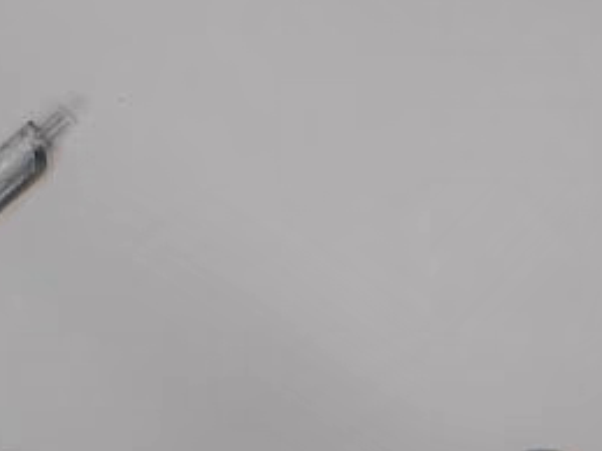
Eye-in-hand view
The distance from the camera to point <38, 431> is 37 cm.
Going straight from point <242, 305> to point <36, 331> covers 7 cm.
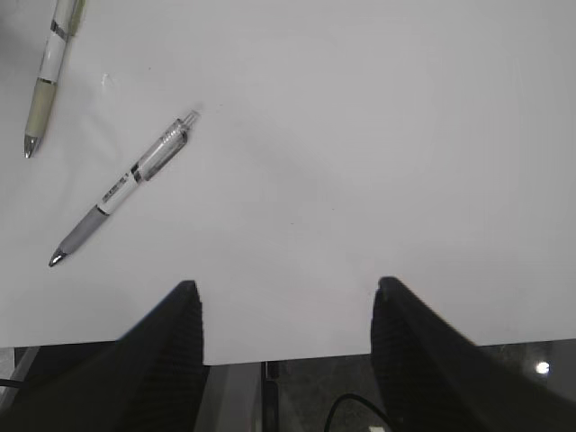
The distance from the camera to point <186, 267> is 33 cm.
Going straight from point <231, 240> to point <456, 382> covers 27 cm.
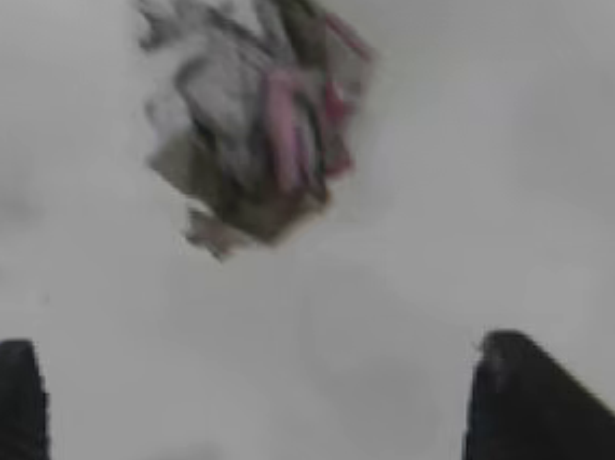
The distance from the camera to point <594, 156> is 19 cm.
Going straight from point <137, 376> to point <439, 366> covers 6 cm.
